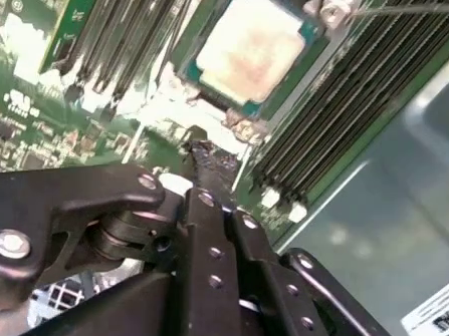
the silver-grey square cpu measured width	1.7 inches.
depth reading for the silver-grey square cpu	7.7 inches.
